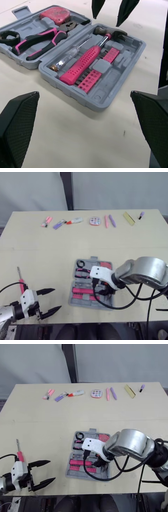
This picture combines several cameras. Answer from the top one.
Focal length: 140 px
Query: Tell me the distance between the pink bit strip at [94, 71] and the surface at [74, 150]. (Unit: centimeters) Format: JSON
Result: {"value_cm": 11.5}
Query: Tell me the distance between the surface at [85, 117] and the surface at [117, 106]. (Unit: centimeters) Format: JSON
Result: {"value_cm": 5.0}
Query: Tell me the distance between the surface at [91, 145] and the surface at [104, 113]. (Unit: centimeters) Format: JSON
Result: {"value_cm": 4.6}
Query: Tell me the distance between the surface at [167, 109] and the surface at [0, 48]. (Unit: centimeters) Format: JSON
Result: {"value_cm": 24.6}
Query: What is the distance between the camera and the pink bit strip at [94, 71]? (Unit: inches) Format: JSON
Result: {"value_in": 8.4}
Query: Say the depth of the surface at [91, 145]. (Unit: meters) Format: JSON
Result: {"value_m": 0.155}
